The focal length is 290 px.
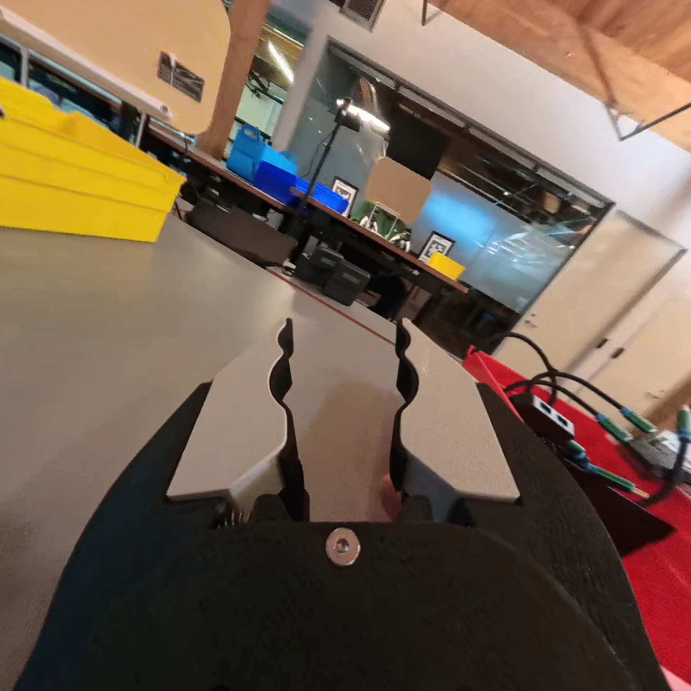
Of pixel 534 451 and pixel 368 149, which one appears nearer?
pixel 534 451

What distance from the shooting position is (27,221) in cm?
29.0

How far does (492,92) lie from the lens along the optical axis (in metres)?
3.137

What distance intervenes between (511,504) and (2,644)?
161mm

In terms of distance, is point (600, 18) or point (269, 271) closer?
point (269, 271)

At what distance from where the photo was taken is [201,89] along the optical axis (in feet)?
1.771

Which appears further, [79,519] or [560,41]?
[560,41]

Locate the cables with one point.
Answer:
[628,418]

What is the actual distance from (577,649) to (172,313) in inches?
13.61

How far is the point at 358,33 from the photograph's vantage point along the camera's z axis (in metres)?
3.172

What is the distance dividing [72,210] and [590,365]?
5.004 metres

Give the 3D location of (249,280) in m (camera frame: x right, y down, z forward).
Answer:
(-0.165, -0.112, 0.499)

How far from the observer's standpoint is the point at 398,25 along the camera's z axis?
10.138 feet

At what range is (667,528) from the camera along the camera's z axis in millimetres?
257

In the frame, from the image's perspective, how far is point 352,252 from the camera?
1.888m

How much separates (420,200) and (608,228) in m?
3.214

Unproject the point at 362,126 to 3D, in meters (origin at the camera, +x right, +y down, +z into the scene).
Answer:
(0.091, -1.191, 1.577)

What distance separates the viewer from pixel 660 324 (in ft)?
11.673
